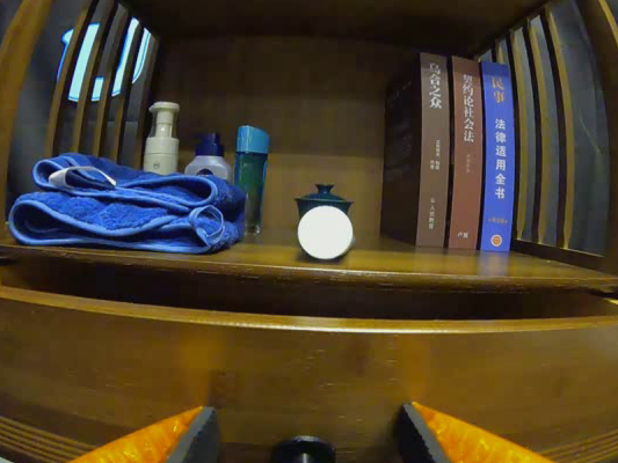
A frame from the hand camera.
Depth reading at the dark blue cap near (x=211, y=141)? [inches] Roughly is fine. Answer in JSON.
Answer:
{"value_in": 18}
Depth reading at the white pump bottle near (x=161, y=138)? [inches] Roughly is fine. Answer in JSON.
Answer:
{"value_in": 17}
Depth reading at the slim teal bottle near (x=251, y=177)? [inches] Roughly is fine. Answer in JSON.
Answer:
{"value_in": 17}
Depth reading at the spot at pixel (x=111, y=283)? [inches] Roughly is fine. Answer in JSON.
Answer:
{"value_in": 9}
Depth reading at the folded blue terry towel near (x=120, y=206)? [inches] Roughly is fine. Answer in JSON.
Answer:
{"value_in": 10}
